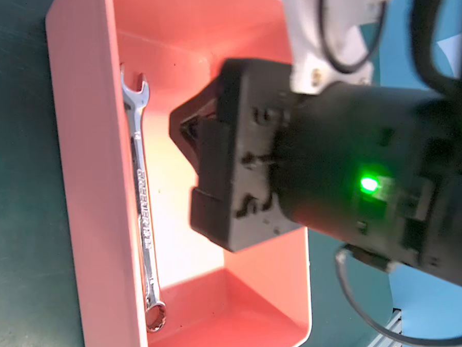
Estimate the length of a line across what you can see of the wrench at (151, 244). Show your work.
True size ≈ 16.4 cm
Edges: (135, 91), (160, 328)
Size in pixels = √((160 − 135)² + (328 − 91)²) = 238 px
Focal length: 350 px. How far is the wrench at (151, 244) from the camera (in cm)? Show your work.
Distance from the camera = focal length × true size ÷ size in pixels = 350 × 16.4 ÷ 238 = 24.1 cm
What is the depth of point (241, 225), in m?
0.132
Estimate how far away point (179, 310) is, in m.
0.279
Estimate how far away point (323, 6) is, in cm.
11.9
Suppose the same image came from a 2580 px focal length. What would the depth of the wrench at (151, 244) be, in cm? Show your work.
Distance from the camera = focal length × true size ÷ size in pixels = 2580 × 16.4 ÷ 238 = 177.8 cm
